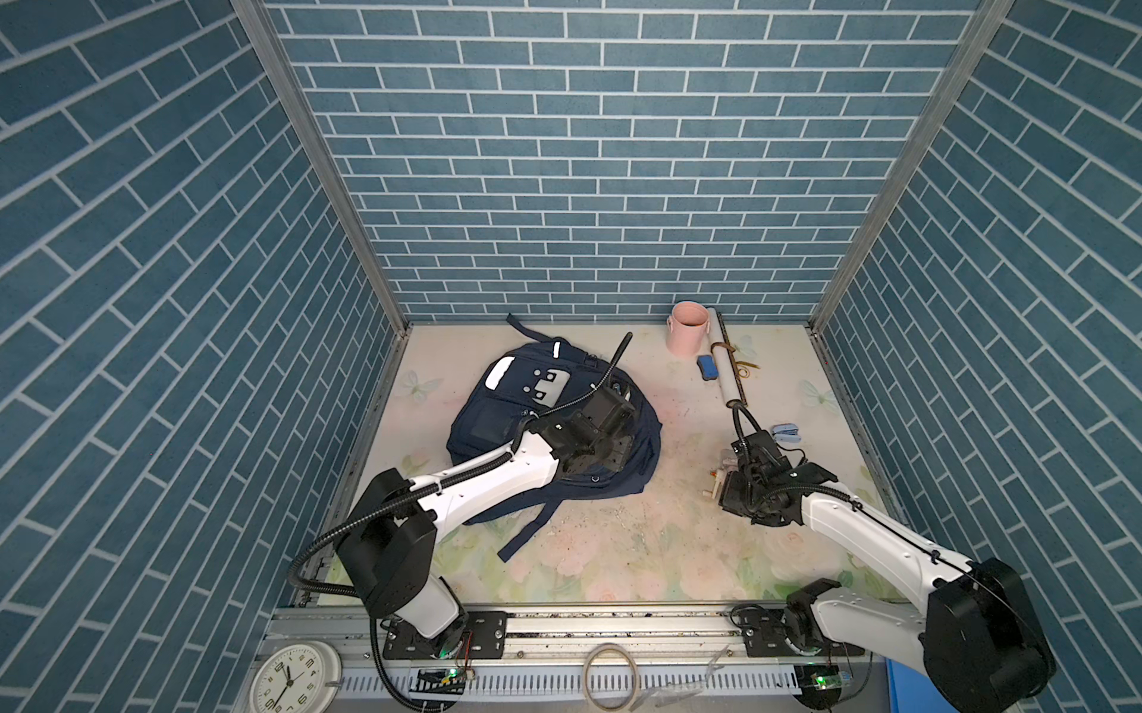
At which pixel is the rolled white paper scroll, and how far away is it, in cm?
(733, 397), 103.7 cm
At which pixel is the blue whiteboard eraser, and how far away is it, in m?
(709, 370), 1.122 m
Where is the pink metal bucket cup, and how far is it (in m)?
(688, 324), 1.091 m
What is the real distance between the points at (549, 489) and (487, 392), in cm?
29.1
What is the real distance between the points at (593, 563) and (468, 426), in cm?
38.7
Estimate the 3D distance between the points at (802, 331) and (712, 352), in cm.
29.3
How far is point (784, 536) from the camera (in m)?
0.87
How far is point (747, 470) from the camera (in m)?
0.71
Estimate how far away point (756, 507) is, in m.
0.73
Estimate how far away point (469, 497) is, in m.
0.48
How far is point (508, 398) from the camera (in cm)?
99.8
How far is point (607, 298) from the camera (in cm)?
121.5
